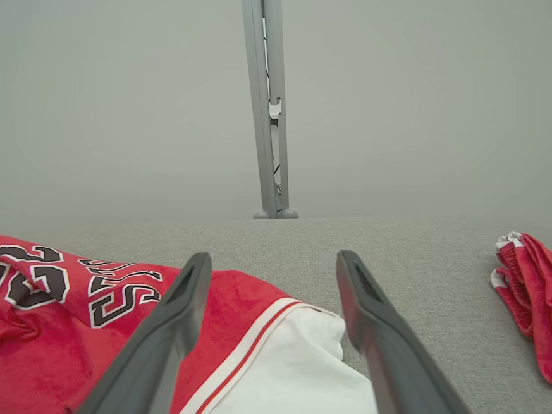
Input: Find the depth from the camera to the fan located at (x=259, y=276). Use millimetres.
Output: No fan visible.
